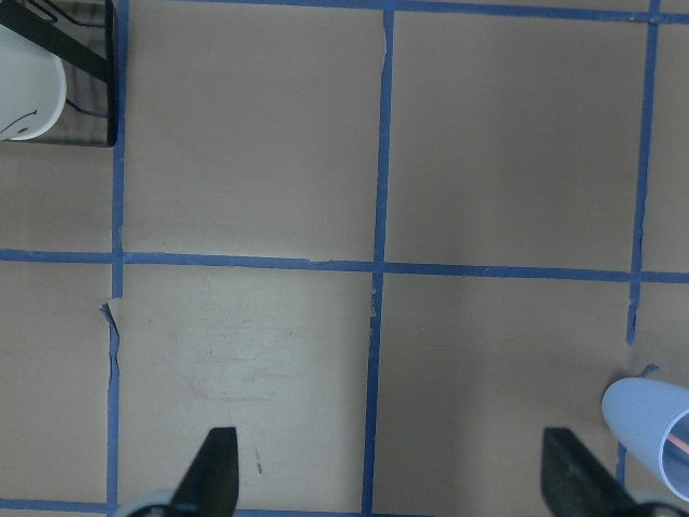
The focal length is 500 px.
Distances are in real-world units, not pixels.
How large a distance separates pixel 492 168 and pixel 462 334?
6.16 inches

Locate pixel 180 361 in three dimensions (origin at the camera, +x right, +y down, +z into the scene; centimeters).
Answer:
(-15.6, 9.4, 46.6)

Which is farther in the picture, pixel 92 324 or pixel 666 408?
pixel 92 324

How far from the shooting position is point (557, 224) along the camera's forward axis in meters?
0.464

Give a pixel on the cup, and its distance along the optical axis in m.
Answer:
[644, 415], 0.395 m

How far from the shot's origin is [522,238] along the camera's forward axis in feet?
1.523

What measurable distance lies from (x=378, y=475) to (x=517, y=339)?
7.22 inches

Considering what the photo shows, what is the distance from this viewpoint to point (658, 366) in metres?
0.471

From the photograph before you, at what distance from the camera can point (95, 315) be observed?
462 mm

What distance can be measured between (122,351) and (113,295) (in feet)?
0.173

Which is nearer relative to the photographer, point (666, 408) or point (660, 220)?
point (666, 408)

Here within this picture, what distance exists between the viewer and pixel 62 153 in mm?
455

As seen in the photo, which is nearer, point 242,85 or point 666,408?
point 666,408

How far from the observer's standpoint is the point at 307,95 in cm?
45.5

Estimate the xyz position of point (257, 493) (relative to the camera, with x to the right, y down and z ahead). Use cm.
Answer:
(-8.5, 22.1, 47.3)

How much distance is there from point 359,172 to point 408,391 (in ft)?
0.687

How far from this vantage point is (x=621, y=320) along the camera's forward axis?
46.9 centimetres

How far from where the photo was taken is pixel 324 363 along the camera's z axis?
467 millimetres
